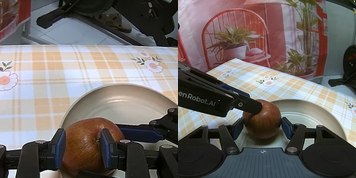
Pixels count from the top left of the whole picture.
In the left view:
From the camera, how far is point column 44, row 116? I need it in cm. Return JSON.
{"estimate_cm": 24.2}
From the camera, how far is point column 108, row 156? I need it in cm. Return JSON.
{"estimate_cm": 11.2}
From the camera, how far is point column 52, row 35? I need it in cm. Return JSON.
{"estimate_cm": 118.4}
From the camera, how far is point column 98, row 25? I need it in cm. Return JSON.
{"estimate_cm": 133.7}
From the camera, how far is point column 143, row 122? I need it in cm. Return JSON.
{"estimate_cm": 26.0}
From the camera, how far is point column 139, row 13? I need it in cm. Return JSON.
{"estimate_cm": 108.4}
